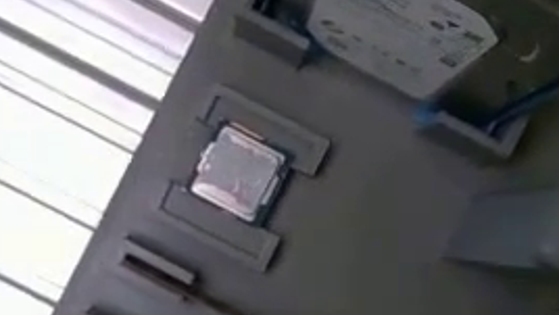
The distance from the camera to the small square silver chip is 35.5 centimeters.
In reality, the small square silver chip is 3.7 centimeters wide.
